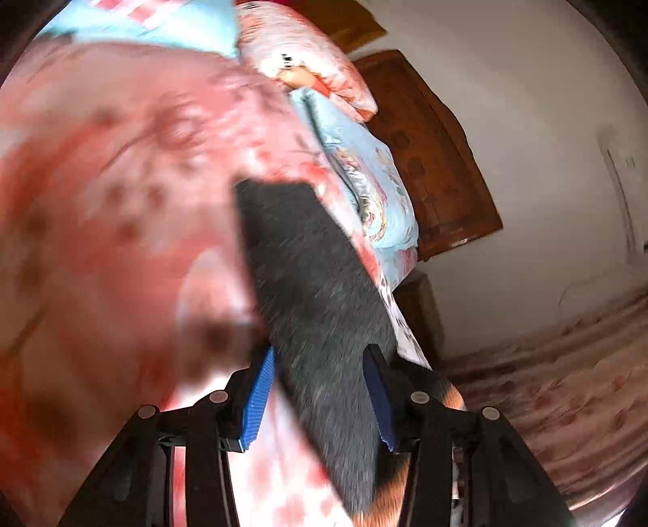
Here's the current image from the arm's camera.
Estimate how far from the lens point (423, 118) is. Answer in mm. About 1238mm.
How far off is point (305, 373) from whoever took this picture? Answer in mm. About 114mm.
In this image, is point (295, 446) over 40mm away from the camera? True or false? True.
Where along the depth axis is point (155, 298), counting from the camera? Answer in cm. About 7.4cm.
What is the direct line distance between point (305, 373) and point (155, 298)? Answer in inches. About 3.0in.
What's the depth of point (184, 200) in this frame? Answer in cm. About 9.0cm.
